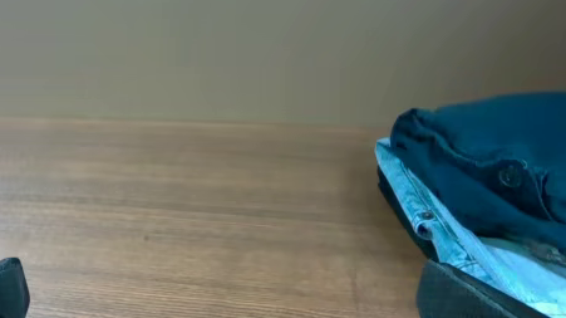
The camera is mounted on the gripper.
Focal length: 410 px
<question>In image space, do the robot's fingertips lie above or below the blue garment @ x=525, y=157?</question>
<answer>In the photo, the robot's fingertips are below the blue garment @ x=525, y=157.</answer>
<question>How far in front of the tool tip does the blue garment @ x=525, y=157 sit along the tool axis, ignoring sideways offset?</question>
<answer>The blue garment @ x=525, y=157: 7.4 in.</answer>
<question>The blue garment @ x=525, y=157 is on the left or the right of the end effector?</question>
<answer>My answer: right.</answer>
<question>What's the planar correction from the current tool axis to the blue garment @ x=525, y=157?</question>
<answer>It's 8.3 in to the right and 2.7 in down.</answer>
